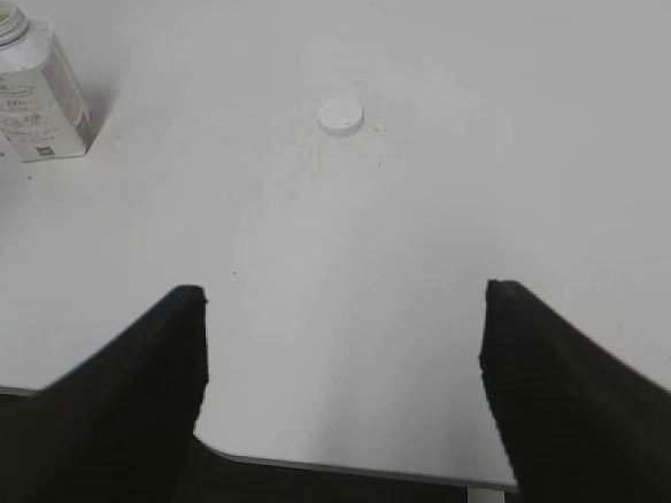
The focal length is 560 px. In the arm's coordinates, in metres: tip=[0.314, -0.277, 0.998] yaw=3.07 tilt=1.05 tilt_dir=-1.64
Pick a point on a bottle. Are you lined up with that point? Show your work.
Bottle: at (31, 92)
Where the gripper would land if lowered straight down: (343, 501)
Gap right in the picture ≈ -0.211 m
Gap up in the picture ≈ 0.246 m
Picture right, in the arm's axes = (cos(yaw), sin(yaw)) = (cos(3.07), sin(3.07)) = (-0.997, 0.072)
Picture up, in the arm's axes = (-sin(yaw), cos(yaw)) = (-0.072, -0.997)
Move = gap right · picture right + gap up · picture up = -0.211 · (-0.997, 0.072) + 0.246 · (-0.072, -0.997) = (0.193, -0.260) m
Target = tip + move = (0.314, -0.277) + (0.193, -0.260) = (0.507, -0.537) m
Length of the move = √(0.193² + (-0.260)²) = 0.324 m
Lined up (within 0.02 m)? 0.324 ≥ 0.02, so no
